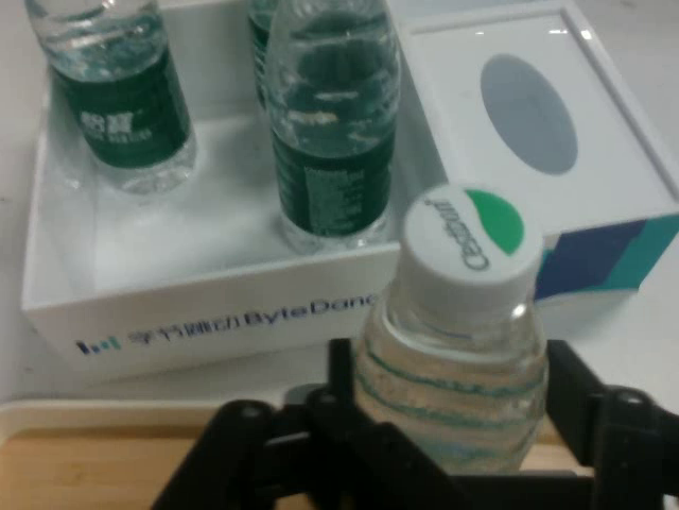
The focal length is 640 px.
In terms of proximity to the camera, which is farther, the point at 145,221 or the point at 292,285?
the point at 145,221

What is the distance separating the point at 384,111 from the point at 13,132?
0.286 m

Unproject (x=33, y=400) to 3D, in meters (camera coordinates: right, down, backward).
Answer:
(-0.155, 0.074, -0.328)

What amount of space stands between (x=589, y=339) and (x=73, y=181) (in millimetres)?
291

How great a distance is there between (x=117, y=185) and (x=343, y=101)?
182 millimetres

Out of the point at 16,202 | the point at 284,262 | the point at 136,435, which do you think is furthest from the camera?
the point at 16,202

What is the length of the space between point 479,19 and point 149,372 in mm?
270

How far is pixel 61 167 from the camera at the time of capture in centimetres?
33.8

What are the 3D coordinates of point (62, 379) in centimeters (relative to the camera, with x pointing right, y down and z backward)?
(-14.3, 6.5, -33.4)

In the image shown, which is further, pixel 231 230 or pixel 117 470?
pixel 231 230

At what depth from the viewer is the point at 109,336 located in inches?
11.67

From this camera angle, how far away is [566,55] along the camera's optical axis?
1.173 feet

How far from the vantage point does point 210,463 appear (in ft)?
0.357

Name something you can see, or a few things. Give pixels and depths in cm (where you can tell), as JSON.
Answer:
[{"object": "water bottle", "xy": [457, 360]}, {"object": "wooden tray", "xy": [64, 468], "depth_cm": 30.4}, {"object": "white box", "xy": [212, 318], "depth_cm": 30.2}]

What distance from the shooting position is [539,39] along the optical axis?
14.44 inches

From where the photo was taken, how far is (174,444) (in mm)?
310

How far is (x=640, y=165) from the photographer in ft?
1.018

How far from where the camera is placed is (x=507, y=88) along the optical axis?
0.346 metres
